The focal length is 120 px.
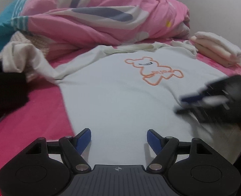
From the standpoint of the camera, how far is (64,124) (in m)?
0.193

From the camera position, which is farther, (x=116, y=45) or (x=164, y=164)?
(x=116, y=45)

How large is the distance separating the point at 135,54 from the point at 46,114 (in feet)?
1.217

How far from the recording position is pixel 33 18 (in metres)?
0.291

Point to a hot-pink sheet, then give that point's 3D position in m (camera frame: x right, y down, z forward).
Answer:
(40,109), at (-0.168, 0.022, 0.223)

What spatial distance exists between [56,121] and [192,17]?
2.031m

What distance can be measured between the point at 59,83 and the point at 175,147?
28.9 cm

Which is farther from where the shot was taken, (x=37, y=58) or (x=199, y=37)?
(x=199, y=37)

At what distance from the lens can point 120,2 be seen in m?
0.447

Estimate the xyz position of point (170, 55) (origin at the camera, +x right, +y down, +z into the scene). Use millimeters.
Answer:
(204, -176, 460)

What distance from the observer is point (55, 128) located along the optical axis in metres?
0.184

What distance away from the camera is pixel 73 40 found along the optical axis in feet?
1.428

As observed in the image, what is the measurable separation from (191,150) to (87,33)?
1.621ft

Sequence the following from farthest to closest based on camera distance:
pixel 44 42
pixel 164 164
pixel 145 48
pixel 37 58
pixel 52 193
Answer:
pixel 145 48, pixel 44 42, pixel 37 58, pixel 164 164, pixel 52 193

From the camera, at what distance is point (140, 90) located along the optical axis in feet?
0.879

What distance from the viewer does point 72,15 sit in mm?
371

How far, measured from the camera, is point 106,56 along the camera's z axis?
428mm

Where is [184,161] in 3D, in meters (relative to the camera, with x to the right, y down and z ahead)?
(0.039, 0.039, 0.062)
